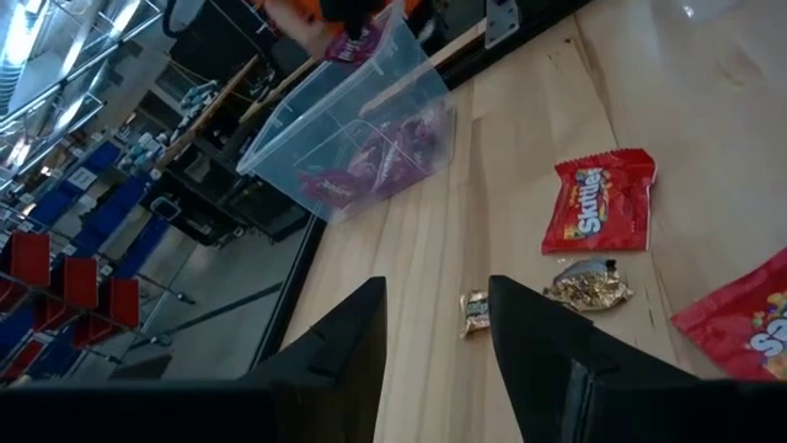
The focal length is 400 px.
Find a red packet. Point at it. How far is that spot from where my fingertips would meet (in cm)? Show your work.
Where the fingertips would meet: at (432, 294), depth ≈ 11.0 cm
Red packet: at (599, 222), depth ≈ 26.3 cm
Ahead = object depth - fingertip depth = 26.3 - 11.0 = 15.3 cm
Right of the fingertips ≈ 12.5 cm
Down from the fingertips ≈ -2.1 cm
Straight-line distance = sqrt(ahead^2 + right^2 + down^2) = sqrt(15.3^2 + 12.5^2 + (-2.1)^2) = 19.9 cm
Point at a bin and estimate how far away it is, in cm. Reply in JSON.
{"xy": [353, 139], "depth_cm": 45.0}
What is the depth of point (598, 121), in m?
0.339
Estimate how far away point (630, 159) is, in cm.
27.0
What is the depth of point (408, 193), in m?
0.481
